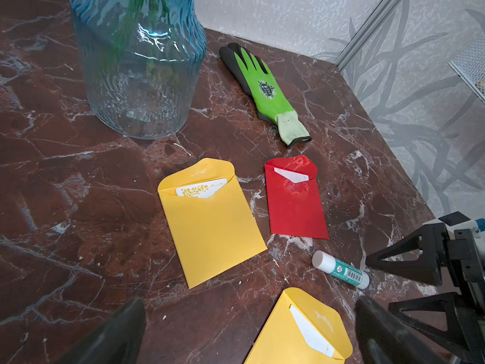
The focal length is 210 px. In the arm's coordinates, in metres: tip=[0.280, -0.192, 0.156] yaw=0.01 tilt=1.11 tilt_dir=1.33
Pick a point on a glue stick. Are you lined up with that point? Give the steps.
Glue stick: pixel (340, 270)
Where the gripper would land if it went straight down: (182, 322)
Error right in the image ~ 0.206 m
Error up in the image ~ 0.062 m
Image right, in the arm's axes = (cos(yaw), sin(yaw)) = (cos(0.01), sin(0.01)) = (1.000, 0.010)
Image up, in the arm's axes = (-sin(yaw), cos(yaw)) = (-0.010, 1.000)
Move = error right * image right + error up * image up = 0.206 * (1.000, 0.010) + 0.062 * (-0.010, 1.000) = (0.205, 0.064) m
Goal = tip + move = (0.280, -0.192) + (0.205, 0.064) = (0.485, -0.128) m
Length of the move = sqrt(0.205**2 + 0.064**2) = 0.215 m
Lined up (within 0.02 m)? 0.215 >= 0.02, so no
